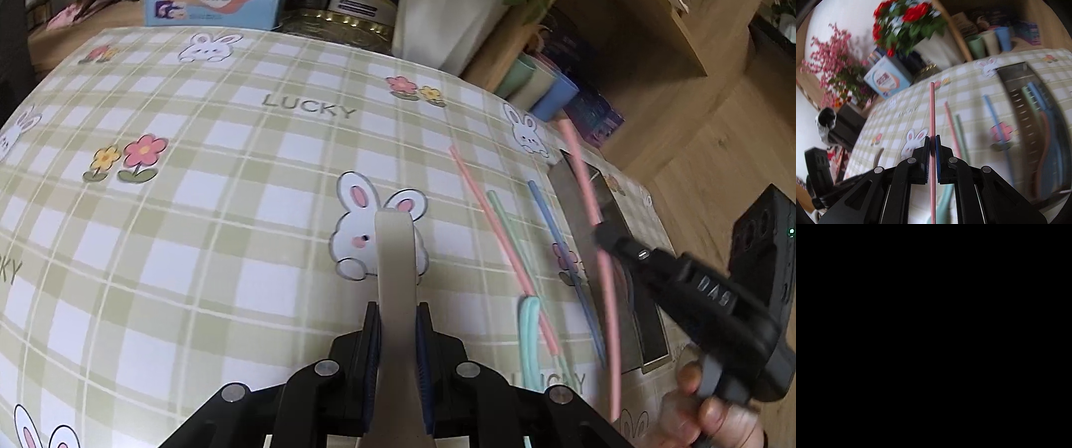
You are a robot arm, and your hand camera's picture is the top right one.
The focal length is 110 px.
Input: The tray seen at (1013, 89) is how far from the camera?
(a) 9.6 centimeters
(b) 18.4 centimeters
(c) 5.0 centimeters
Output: (b) 18.4 centimeters
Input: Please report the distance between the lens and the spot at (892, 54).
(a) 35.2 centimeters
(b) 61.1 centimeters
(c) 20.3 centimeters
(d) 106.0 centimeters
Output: (a) 35.2 centimeters
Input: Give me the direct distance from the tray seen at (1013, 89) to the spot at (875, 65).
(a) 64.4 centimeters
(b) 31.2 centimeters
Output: (a) 64.4 centimeters
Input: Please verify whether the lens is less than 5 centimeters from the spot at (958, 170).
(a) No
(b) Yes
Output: (a) No
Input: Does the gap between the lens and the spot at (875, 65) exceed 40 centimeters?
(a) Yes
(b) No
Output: (a) Yes
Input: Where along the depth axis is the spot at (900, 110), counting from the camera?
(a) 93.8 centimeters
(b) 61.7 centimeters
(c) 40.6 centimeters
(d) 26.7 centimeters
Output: (c) 40.6 centimeters
